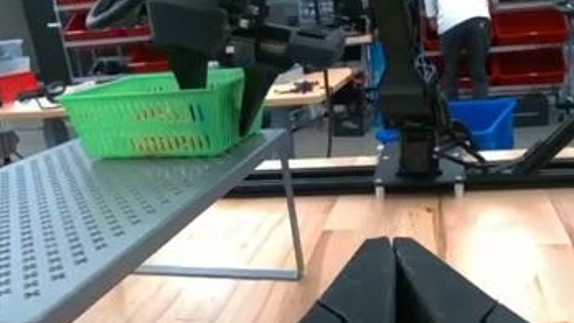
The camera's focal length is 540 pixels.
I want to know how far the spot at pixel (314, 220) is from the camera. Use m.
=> 0.688
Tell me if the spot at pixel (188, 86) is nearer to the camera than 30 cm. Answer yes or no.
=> no
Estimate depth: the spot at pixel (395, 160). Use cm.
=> 78.7
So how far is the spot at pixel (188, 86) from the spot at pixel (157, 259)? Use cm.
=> 27.0
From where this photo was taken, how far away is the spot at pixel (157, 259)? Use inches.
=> 25.1
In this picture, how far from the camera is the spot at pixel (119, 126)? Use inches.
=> 18.1
